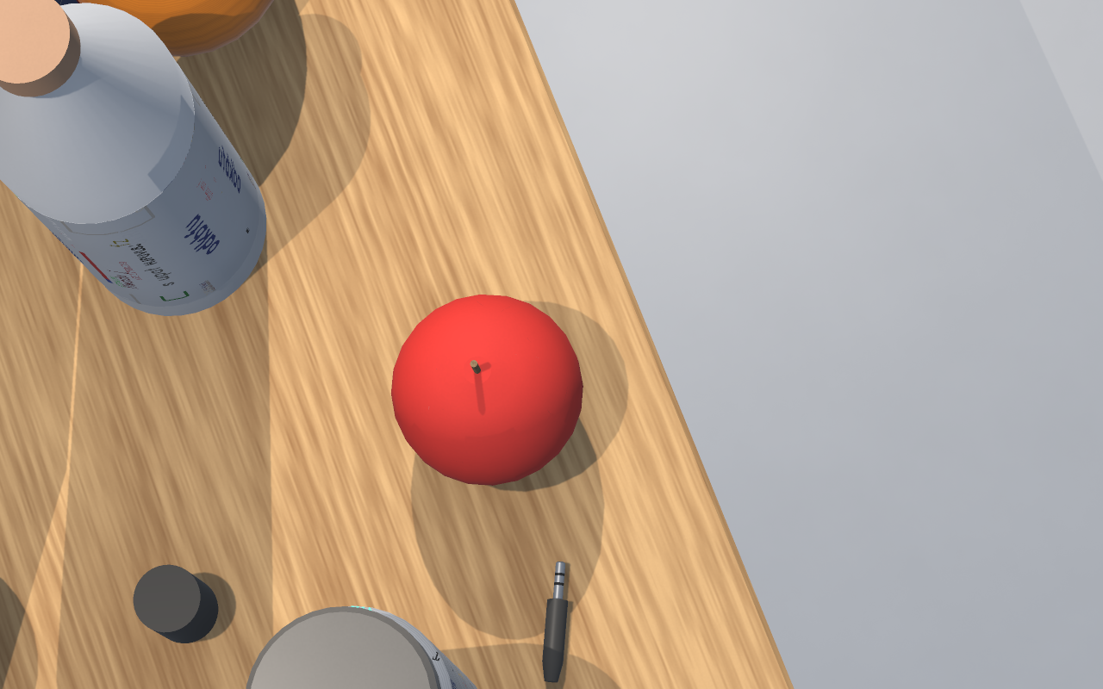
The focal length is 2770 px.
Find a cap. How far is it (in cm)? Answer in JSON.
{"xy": [175, 604], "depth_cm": 98.3}
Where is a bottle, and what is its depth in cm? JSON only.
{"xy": [123, 158], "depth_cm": 88.8}
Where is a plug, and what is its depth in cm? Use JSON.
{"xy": [555, 629], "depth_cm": 99.3}
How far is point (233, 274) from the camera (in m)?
1.026
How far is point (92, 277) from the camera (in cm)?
104.7
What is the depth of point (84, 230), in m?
0.925
